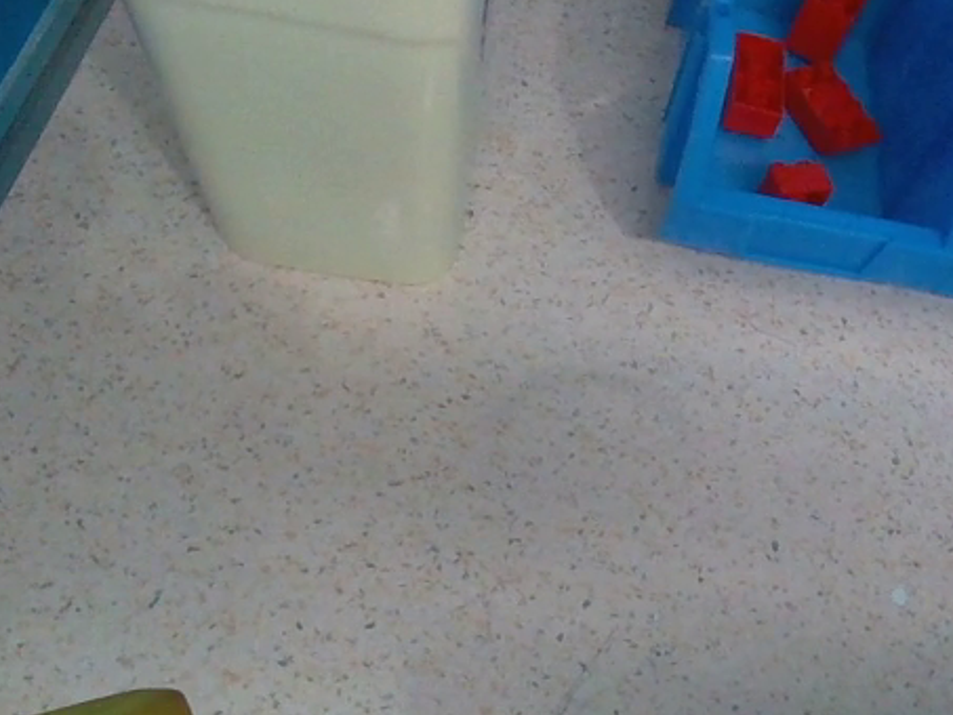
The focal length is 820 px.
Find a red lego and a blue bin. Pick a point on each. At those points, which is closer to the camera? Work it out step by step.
Red lego: pixel (834, 5), depth ≈ 50.3 cm
Blue bin: pixel (937, 59), depth ≈ 45.2 cm
Depths: 45.2 < 50.3
Closer: blue bin
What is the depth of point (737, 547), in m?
0.383
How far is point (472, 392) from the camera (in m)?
0.394
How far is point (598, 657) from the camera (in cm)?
35.0
